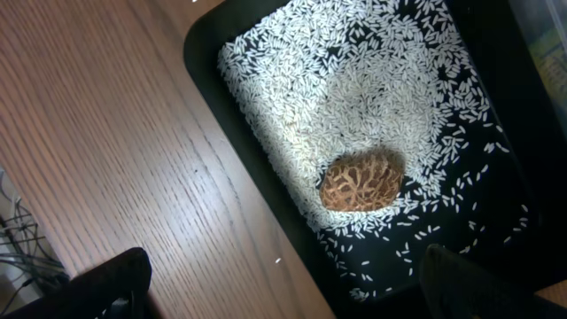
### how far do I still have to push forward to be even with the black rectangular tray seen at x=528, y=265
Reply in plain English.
Only counting the approach direction, the black rectangular tray seen at x=528, y=265 is forward of the fingertip plane by 93 mm.

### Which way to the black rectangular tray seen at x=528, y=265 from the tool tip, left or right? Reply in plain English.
To reach the black rectangular tray seen at x=528, y=265, the hand has to go right.

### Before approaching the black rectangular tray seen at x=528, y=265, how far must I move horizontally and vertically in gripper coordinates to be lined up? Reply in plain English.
The sideways and vertical offset from the gripper's axis to the black rectangular tray seen at x=528, y=265 is 191 mm right and 100 mm down.

